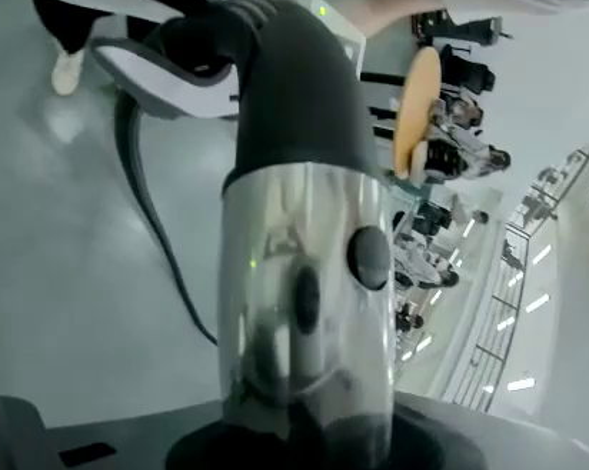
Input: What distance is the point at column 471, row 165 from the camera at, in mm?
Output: 1392 millimeters
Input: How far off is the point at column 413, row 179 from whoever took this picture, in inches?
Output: 61.8 inches
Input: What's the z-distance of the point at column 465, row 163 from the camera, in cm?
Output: 141.2 centimeters
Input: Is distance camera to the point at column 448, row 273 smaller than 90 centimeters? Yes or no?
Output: no
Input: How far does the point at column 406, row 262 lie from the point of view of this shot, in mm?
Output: 2188 millimeters
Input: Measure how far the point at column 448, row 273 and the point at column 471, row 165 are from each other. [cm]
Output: 125.2 centimeters
